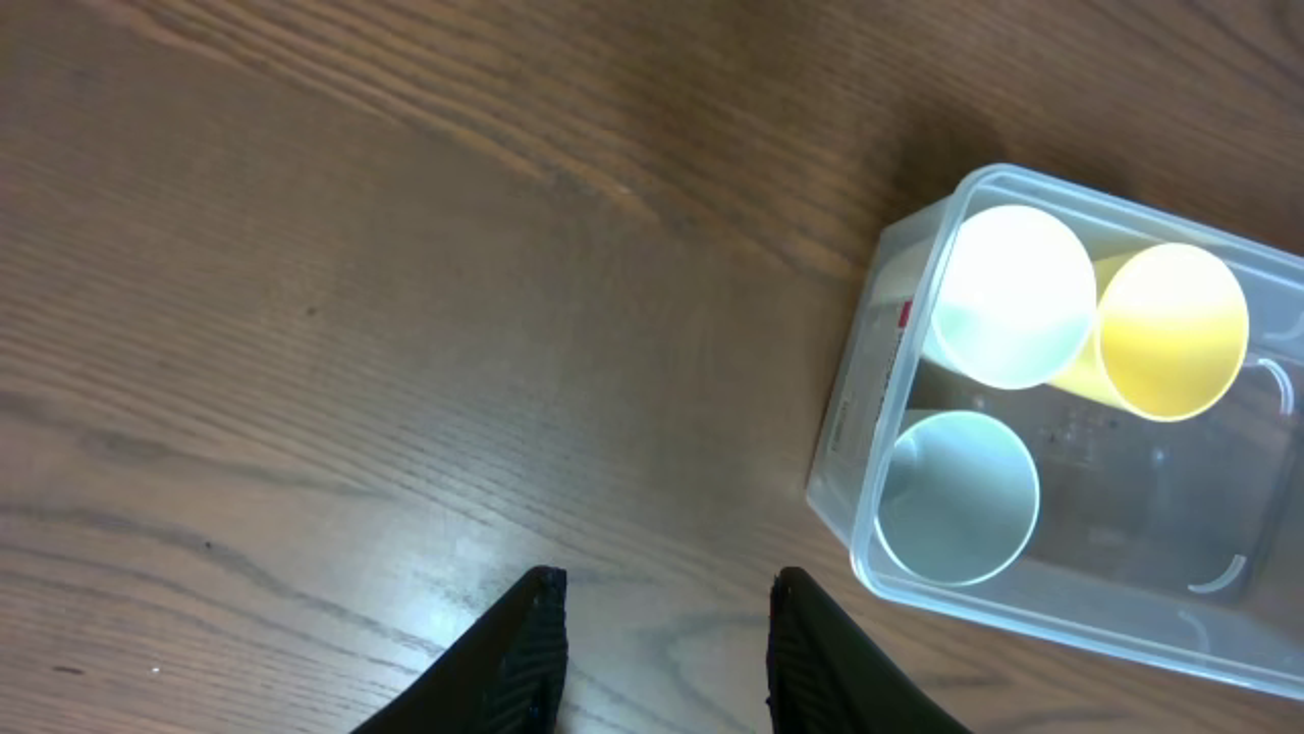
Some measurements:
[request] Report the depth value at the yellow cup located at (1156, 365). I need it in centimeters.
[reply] about 29.4 cm
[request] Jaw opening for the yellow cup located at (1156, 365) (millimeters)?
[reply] about 70 mm
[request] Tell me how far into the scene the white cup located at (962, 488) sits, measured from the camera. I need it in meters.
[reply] about 0.324 m
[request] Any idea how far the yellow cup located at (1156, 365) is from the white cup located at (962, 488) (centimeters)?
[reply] about 10.0 cm
